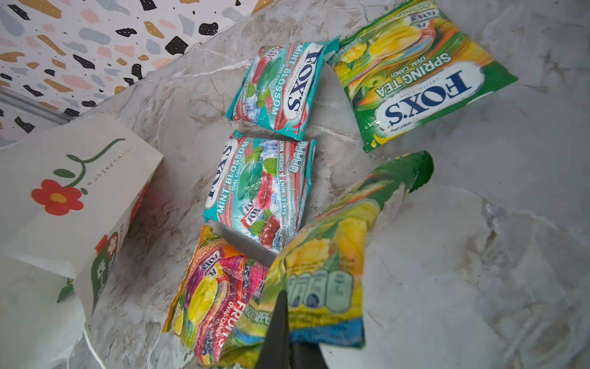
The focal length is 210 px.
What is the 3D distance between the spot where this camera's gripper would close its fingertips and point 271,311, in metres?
0.01

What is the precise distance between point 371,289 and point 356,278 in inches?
6.31

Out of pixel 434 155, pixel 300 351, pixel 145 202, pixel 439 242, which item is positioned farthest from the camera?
pixel 145 202

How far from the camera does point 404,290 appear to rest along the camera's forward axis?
0.19 meters

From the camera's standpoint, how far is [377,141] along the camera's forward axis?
21.9 cm

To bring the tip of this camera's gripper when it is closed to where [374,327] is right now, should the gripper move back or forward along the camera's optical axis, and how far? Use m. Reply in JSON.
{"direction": "forward", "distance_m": 0.100}

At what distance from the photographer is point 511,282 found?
0.540 ft

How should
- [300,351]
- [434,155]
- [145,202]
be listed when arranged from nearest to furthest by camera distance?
[300,351] < [434,155] < [145,202]

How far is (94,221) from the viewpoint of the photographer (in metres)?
0.22

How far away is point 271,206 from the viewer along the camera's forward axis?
249 millimetres

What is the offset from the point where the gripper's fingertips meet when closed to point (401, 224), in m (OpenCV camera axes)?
(0.113, -0.012, 0.113)

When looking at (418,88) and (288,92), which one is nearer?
(418,88)

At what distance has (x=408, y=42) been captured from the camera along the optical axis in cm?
21.9

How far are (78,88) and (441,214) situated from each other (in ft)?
3.00

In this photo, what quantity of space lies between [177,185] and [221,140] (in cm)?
11.1

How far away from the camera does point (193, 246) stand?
0.31 meters

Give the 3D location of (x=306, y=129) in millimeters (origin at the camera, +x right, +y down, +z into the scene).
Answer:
(22, -69, 283)

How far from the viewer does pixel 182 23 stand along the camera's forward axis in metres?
0.46

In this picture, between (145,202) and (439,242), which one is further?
(145,202)

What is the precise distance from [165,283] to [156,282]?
0.02 m

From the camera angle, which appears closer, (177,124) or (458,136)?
(458,136)

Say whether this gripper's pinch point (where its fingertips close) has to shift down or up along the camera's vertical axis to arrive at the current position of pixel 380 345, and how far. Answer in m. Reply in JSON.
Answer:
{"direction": "down", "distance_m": 0.089}

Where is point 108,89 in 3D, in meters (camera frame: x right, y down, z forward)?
(-0.543, -0.262, 0.612)

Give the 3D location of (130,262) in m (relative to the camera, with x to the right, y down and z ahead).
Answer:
(-0.283, 0.131, 0.364)

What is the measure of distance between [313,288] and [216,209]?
0.725ft

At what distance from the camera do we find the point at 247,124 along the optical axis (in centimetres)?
33.5
